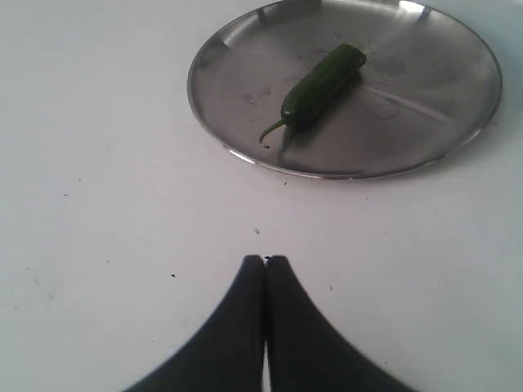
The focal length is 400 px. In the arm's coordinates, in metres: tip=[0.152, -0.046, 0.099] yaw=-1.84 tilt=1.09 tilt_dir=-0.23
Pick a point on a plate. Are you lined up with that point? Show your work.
Plate: at (426, 94)
Going straight down, the gripper lands at: (278, 387)
Offset right in the image ~ 0.130 m
Offset up in the image ~ 0.225 m
Image right, in the arm's axes = (cos(yaw), sin(yaw)) = (cos(-1.84), sin(-1.84)) = (-0.266, -0.964)
Image up, in the arm's axes = (-sin(yaw), cos(yaw)) = (0.964, -0.266)
Move = offset right * image right + offset up * image up = 0.130 * (-0.266, -0.964) + 0.225 * (0.964, -0.266) = (0.182, -0.185) m
Target = tip + move = (0.152, -0.046) + (0.182, -0.185) = (0.334, -0.231) m
Distance to move = sqrt(0.182**2 + (-0.185)**2) = 0.260 m
Lined up (within 0.02 m)? 0.260 >= 0.02, so no
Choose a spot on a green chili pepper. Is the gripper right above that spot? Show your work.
Green chili pepper: at (306, 101)
Going straight down, the gripper lands at: (278, 387)
Offset right in the image ~ 0.027 m
Offset up in the image ~ 0.202 m
Image right, in the arm's axes = (cos(yaw), sin(yaw)) = (cos(-1.84), sin(-1.84)) = (-0.266, -0.964)
Image up, in the arm's axes = (-sin(yaw), cos(yaw)) = (0.964, -0.266)
Move = offset right * image right + offset up * image up = 0.027 * (-0.266, -0.964) + 0.202 * (0.964, -0.266) = (0.188, -0.080) m
Target = tip + move = (0.152, -0.046) + (0.188, -0.080) = (0.340, -0.126) m
Distance to move = sqrt(0.188**2 + (-0.080)**2) = 0.204 m
Lined up (within 0.02 m)? 0.204 >= 0.02, so no
